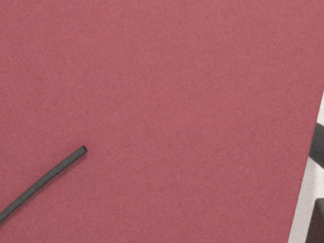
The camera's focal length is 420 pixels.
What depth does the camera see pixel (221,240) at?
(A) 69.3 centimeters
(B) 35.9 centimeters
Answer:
(B)
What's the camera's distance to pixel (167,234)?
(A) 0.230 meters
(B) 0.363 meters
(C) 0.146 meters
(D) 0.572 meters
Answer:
(B)
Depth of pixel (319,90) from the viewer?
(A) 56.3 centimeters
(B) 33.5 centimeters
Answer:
(B)
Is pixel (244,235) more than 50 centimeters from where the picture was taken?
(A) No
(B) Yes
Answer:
(A)
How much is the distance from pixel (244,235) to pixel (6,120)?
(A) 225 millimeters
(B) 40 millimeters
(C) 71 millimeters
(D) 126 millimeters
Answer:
(A)
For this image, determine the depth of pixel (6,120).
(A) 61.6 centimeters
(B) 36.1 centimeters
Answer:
(B)
